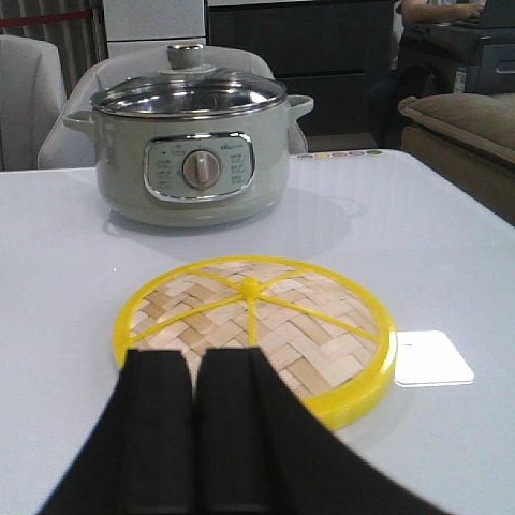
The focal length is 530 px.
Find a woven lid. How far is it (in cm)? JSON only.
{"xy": [322, 329], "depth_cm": 38.3}
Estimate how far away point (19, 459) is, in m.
0.330
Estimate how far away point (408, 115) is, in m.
1.608
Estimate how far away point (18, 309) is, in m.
0.487
